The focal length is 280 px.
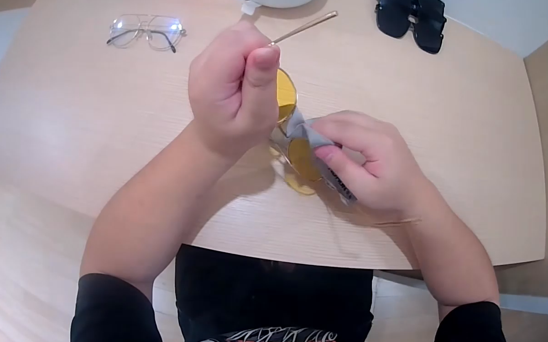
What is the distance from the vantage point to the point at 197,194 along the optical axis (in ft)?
0.843

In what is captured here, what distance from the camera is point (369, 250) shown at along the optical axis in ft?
1.112

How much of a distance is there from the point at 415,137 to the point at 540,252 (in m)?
0.399

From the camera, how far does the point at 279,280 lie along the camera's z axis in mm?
506

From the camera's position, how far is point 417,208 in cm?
25.4

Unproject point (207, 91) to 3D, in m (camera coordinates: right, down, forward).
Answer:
(-0.043, -0.050, 0.172)

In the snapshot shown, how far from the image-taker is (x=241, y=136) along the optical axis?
202 mm

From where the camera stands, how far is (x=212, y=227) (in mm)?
328

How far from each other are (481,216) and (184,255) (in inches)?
22.77

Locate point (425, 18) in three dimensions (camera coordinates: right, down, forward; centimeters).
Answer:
(27.9, -28.4, 41.4)

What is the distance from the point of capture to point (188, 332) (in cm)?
53.1

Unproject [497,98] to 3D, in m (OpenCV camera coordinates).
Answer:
(0.458, -0.143, 0.430)

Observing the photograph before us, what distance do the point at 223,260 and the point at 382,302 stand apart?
36.43 inches

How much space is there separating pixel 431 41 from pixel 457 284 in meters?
0.413

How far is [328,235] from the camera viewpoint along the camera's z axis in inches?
13.34

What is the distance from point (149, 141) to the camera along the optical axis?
1.129 feet
